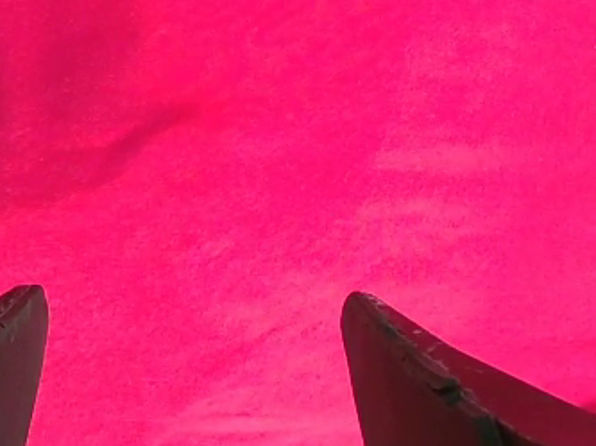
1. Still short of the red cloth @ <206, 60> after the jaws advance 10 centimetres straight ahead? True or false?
False.
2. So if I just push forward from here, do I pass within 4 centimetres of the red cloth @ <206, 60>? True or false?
True.
